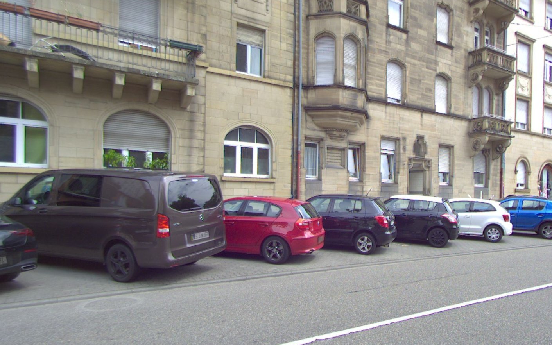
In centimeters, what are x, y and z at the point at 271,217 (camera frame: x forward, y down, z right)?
(857, 97, -8)

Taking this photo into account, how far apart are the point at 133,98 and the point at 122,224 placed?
698 cm

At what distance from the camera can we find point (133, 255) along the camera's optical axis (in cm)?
671

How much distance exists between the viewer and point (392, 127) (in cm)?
1841

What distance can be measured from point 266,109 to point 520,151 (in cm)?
1859

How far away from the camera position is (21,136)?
38.0ft

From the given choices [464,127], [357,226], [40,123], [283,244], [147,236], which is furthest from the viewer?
[464,127]

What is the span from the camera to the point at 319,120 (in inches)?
637

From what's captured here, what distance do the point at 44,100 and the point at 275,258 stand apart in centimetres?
800

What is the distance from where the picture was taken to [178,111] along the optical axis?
43.6ft

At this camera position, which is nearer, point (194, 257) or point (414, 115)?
point (194, 257)

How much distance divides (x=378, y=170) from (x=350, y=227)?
8557 mm

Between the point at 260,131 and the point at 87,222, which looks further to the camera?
the point at 260,131

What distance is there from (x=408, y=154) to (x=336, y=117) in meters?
5.39

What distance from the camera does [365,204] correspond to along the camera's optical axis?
32.3ft

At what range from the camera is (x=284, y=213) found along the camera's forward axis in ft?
28.1

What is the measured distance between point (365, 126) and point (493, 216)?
694cm

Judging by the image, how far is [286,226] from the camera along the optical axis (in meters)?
8.41

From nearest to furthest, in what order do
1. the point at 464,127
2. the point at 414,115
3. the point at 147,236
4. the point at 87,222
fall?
the point at 147,236 → the point at 87,222 → the point at 414,115 → the point at 464,127

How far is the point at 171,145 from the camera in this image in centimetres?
1317

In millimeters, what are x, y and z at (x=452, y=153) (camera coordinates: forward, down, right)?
(20572, -1033, 9828)

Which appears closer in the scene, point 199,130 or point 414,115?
point 199,130

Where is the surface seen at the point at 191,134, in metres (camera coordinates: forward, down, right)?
(13.43, -1.19, -2.80)
